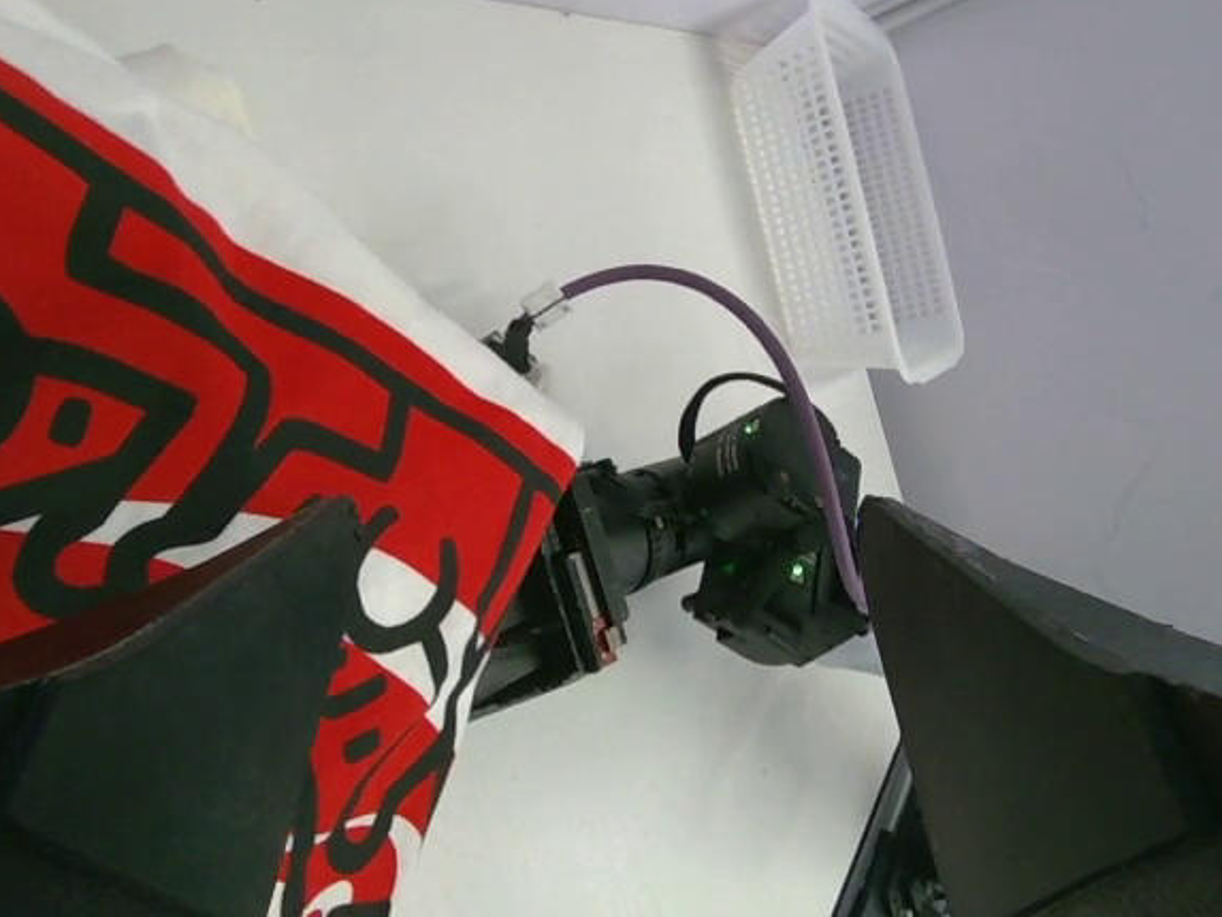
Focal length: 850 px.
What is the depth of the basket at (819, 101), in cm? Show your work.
Actual size ≈ 30.0 cm
Edge pixels: (800, 15), (884, 368)
Size in pixels = sqrt((884 - 800)^2 + (368 - 15)^2) = 363 px
Depth = focal length * actual size / size in pixels = 850 * 30.0 / 363 = 70.2 cm
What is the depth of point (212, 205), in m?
0.193
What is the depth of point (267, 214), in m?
0.203
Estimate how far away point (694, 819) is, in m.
0.519
